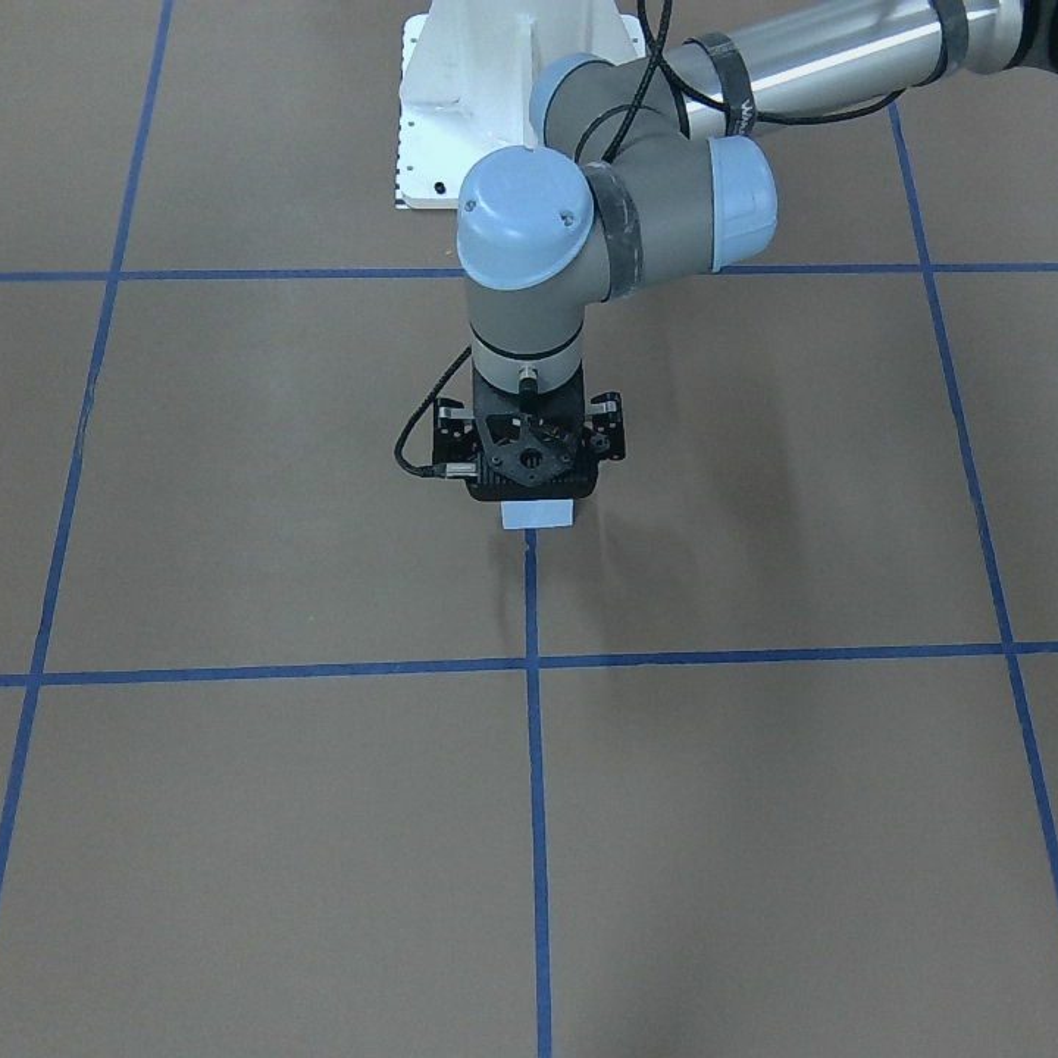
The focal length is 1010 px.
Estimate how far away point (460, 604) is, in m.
0.850
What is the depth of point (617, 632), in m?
0.850
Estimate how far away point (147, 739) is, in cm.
79.2
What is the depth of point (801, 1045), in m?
0.727
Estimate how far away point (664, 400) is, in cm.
94.6
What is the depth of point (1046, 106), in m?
1.122
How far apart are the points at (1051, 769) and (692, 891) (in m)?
0.307
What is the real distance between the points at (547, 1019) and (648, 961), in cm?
8.3
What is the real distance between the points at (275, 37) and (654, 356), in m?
0.575
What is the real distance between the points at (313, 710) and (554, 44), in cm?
63.4
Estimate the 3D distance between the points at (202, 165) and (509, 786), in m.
0.703
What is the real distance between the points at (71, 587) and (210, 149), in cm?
48.1
